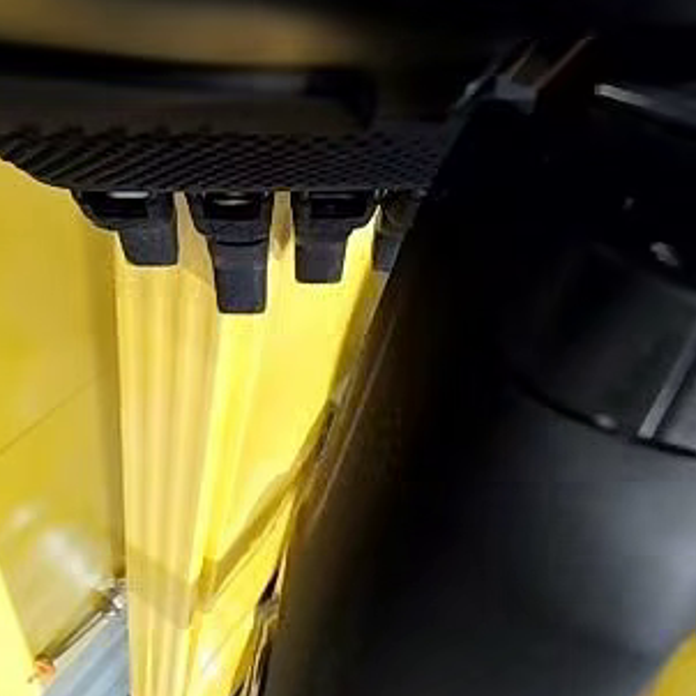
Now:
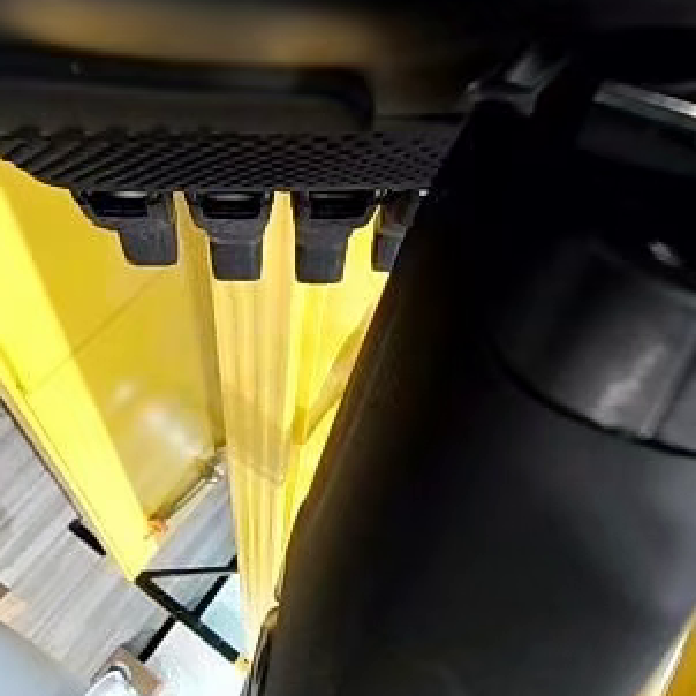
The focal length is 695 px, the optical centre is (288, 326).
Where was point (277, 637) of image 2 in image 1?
on the gripper
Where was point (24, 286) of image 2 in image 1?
out of view
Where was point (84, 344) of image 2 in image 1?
out of view
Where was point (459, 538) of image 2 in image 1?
on the gripper
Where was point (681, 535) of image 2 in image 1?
on the gripper
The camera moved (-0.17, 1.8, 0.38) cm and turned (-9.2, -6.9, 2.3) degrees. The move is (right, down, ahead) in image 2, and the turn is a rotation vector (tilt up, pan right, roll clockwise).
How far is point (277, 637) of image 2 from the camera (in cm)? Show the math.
Match in image 1: it moves with the camera, so can't triangulate
Depth: about 7.9 cm
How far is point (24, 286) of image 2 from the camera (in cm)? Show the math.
Match in image 1: out of view, so can't triangulate
Depth: about 71.7 cm
